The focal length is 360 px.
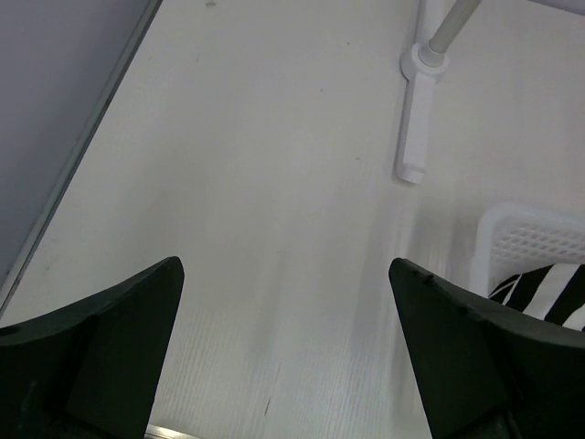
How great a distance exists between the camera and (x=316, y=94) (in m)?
0.468

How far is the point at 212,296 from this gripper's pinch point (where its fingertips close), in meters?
0.253

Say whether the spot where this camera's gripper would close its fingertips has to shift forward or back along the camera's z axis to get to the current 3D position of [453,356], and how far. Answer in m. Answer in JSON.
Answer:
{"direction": "back", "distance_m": 0.054}

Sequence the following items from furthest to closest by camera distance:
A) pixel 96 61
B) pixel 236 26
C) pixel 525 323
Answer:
pixel 236 26, pixel 96 61, pixel 525 323

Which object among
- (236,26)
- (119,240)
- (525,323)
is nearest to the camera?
(525,323)

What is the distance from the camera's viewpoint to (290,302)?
38.6 centimetres

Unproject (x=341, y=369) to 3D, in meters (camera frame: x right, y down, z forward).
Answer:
(0.050, 0.153, 0.370)

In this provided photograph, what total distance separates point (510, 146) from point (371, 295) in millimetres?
285

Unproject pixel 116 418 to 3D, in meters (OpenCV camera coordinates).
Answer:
(-0.047, 0.052, 0.093)

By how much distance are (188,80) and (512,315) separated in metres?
0.463

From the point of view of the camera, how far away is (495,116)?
48.6 centimetres

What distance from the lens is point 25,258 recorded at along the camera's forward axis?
38.3 cm

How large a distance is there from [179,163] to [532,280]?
0.407 m

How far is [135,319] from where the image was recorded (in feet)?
0.340

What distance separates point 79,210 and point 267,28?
34.1cm

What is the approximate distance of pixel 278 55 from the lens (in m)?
0.480

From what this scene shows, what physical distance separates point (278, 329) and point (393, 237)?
17.0 cm

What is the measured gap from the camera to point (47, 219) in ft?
1.288

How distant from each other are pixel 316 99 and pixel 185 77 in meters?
0.172

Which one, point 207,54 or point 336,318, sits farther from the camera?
point 207,54

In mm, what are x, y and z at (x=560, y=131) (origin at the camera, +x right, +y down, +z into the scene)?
(371, -127, 490)

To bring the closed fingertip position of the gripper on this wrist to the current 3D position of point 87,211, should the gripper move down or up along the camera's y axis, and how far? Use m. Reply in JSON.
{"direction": "up", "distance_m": 0.032}

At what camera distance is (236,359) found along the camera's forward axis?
1.192 feet

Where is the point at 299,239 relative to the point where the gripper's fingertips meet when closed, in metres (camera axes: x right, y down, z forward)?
(0.008, -0.001, 0.258)

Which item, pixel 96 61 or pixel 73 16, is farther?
pixel 96 61

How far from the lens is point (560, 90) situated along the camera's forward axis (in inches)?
20.14

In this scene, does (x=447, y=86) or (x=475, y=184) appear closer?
(x=475, y=184)
